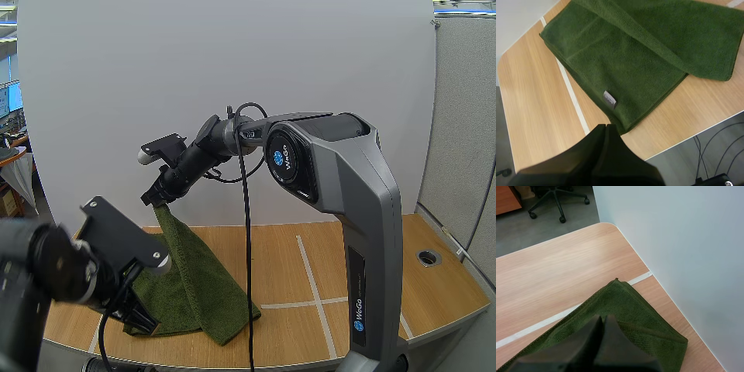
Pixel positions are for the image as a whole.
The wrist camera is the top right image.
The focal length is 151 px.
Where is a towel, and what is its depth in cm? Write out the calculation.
Location: (631, 58)
Opposite edges: (565, 67), (733, 67)
Size in the image = 733 − 565 = 168 px
Real size ≈ 33.2 cm
Depth = focal length × real size ÷ size in the image = 151 × 33.2 ÷ 168 = 29.8 cm
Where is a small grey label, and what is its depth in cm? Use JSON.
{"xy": [610, 99], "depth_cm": 28.5}
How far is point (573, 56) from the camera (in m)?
0.344
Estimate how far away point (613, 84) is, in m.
0.292
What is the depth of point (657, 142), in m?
0.245
